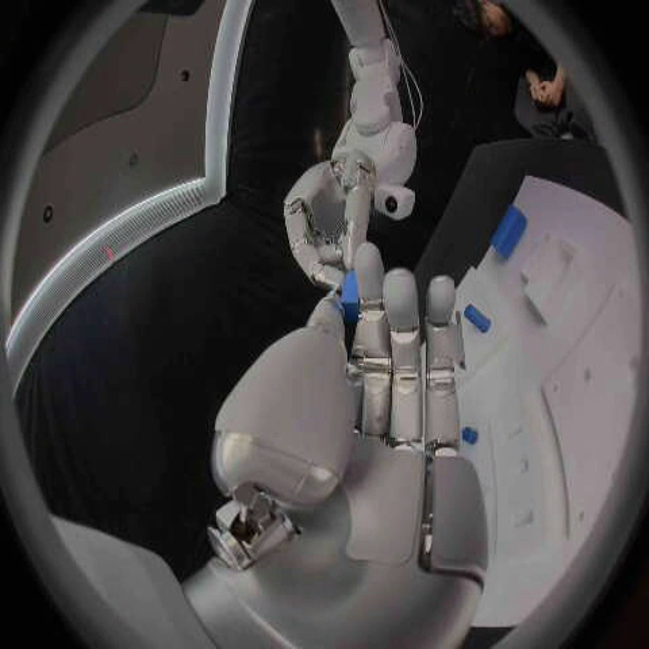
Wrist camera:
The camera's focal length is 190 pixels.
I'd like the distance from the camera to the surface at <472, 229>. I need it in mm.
307 millimetres
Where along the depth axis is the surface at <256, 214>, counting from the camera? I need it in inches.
52.2 inches
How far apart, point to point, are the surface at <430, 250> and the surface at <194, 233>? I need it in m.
1.501 metres
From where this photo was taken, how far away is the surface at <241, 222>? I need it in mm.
1243 millimetres
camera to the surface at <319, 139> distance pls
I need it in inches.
33.3 inches
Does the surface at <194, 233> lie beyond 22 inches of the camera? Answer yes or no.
yes
